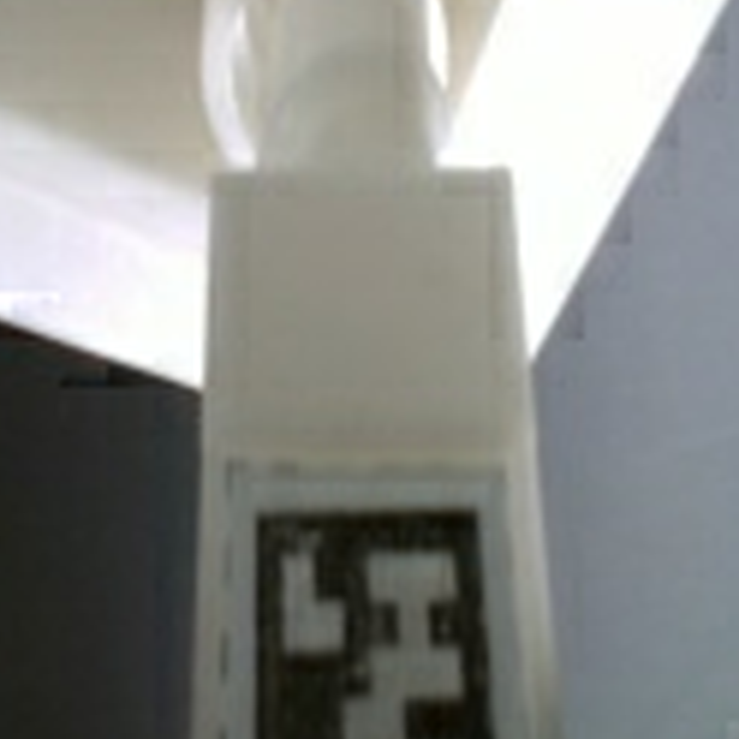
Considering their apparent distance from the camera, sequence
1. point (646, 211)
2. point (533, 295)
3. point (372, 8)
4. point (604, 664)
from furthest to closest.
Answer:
point (604, 664) → point (646, 211) → point (533, 295) → point (372, 8)

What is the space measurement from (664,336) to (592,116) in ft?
0.26

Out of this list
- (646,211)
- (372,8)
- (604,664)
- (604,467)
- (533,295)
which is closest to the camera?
(372,8)

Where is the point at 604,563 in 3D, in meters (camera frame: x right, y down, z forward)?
(0.060, 0.028, 0.245)

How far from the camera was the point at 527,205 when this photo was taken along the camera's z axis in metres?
0.14

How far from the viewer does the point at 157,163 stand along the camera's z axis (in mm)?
135

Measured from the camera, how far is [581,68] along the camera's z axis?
129 mm

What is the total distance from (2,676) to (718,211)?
0.20m

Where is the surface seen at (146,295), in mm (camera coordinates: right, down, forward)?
(-35, -7, 146)

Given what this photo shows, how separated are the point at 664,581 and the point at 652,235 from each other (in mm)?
79

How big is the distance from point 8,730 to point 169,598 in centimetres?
7.2

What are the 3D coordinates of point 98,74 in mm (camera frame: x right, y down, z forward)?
(-40, -24, 136)

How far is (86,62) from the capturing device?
0.14 metres

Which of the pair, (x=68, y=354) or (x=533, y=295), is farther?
(x=68, y=354)

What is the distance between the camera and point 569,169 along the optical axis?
137mm

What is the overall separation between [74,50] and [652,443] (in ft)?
0.47

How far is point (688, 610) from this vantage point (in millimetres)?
257

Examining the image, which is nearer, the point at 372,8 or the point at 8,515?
the point at 372,8

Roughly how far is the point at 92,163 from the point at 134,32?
1.5cm

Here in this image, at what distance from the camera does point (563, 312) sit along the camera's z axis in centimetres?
19.9

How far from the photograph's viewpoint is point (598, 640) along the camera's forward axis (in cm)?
26.3

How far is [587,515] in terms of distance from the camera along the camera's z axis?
23.4 cm

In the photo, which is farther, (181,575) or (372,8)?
(181,575)
